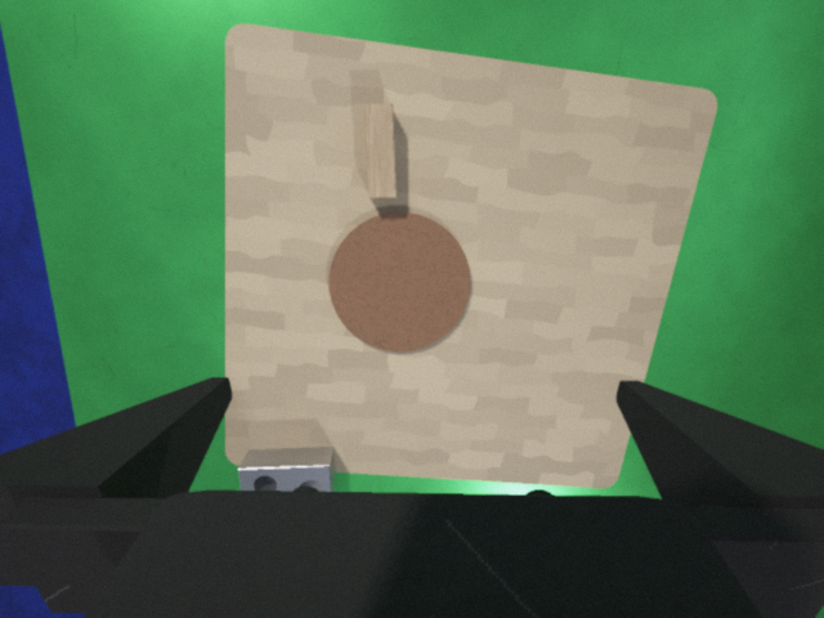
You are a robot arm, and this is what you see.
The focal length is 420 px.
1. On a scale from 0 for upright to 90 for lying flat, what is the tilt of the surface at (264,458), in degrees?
0°
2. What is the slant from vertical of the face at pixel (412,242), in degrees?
90°
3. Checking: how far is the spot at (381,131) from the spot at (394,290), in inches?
3.9 inches
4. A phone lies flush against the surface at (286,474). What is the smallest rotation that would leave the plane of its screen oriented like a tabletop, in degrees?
1°
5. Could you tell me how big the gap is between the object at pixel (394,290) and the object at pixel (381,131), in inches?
0.4 inches
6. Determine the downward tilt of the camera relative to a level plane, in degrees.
75°
